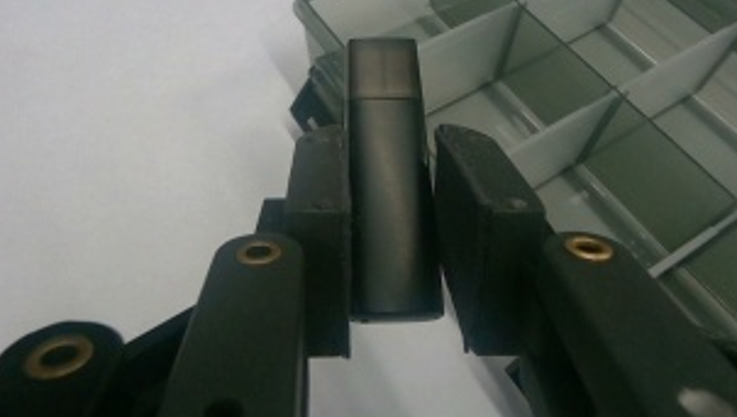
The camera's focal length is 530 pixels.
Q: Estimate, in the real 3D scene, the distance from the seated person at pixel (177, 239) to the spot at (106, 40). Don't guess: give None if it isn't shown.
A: None
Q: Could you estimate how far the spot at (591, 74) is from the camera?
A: It's 17.1 centimetres away.
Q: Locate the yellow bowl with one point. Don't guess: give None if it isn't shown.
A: None
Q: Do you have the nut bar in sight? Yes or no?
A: no
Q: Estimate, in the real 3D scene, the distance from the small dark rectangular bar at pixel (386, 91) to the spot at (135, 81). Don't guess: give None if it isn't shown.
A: Roughly 14.5 centimetres in a straight line.
